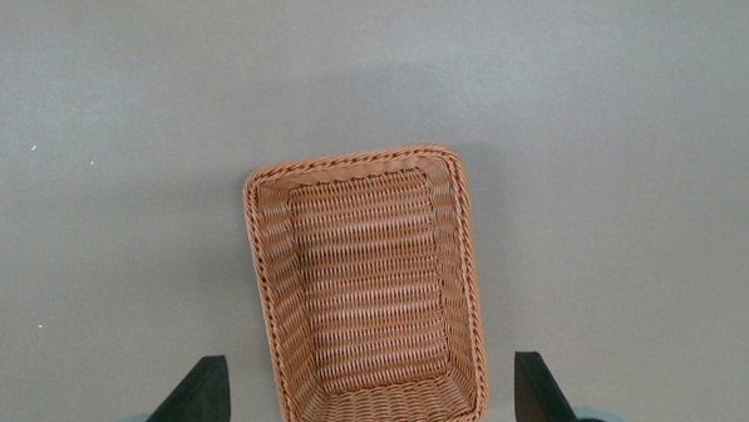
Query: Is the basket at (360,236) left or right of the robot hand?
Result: The answer is left.
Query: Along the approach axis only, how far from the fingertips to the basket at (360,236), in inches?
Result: The basket at (360,236): 16.6 inches.
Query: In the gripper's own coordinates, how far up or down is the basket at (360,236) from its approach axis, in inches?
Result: The gripper should go 2.0 inches down.
